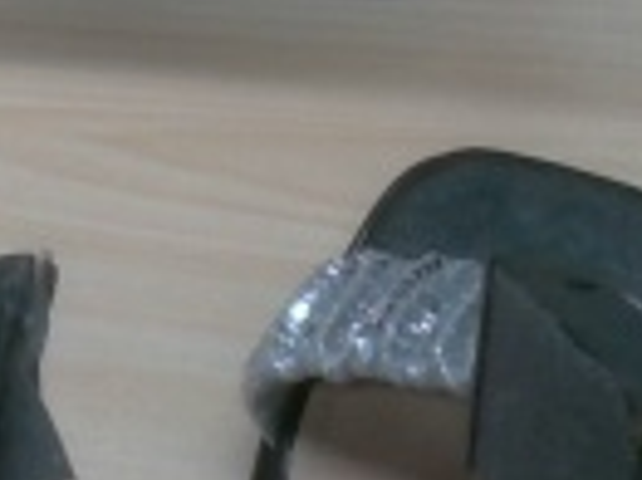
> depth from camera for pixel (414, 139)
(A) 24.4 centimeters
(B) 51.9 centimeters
A
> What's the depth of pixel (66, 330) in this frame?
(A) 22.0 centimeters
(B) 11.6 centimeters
A
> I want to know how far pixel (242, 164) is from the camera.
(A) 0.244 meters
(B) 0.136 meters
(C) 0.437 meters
A
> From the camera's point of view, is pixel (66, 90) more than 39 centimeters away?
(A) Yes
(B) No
B
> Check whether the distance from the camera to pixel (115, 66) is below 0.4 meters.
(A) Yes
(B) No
A
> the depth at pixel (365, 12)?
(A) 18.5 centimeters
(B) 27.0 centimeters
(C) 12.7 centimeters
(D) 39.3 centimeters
B
